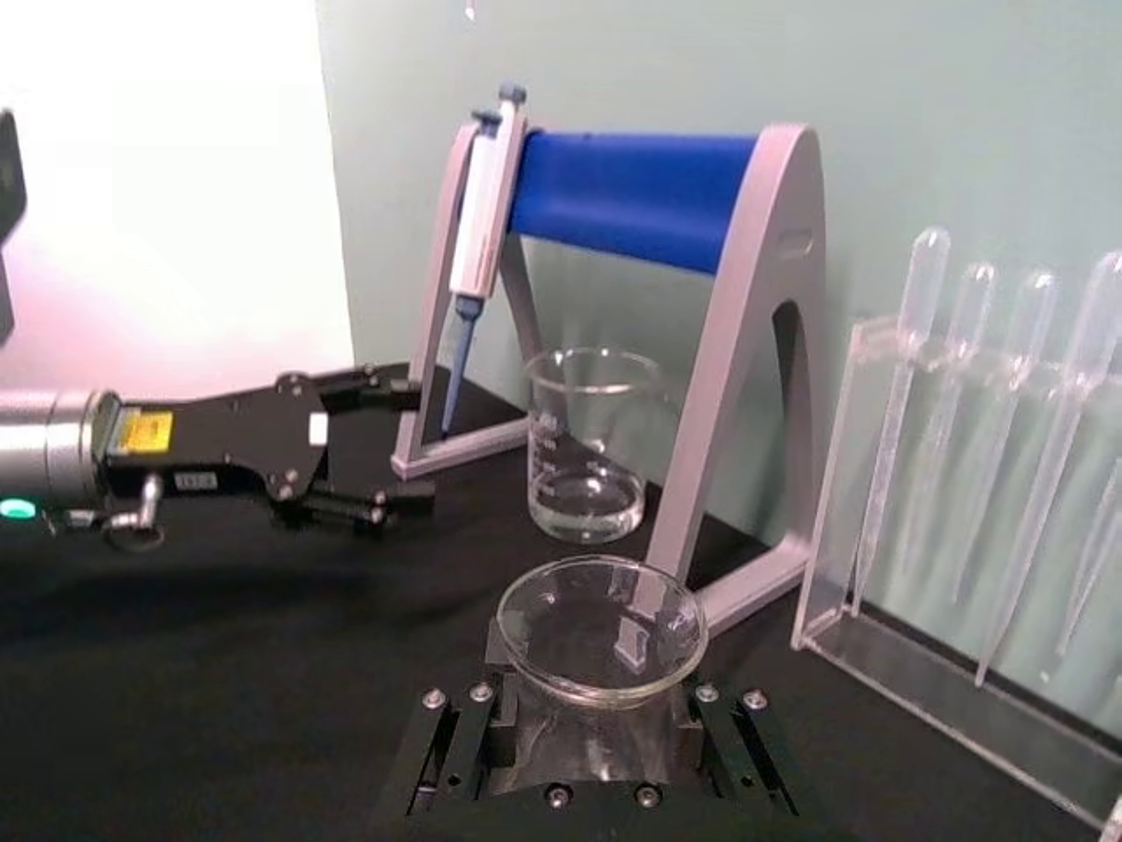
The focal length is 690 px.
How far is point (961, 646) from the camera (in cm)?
38.5
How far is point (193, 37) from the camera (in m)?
0.832
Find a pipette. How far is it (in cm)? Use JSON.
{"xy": [1096, 325], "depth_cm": 25.6}
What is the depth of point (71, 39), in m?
0.771
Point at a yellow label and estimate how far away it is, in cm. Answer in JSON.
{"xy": [146, 434], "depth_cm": 31.8}
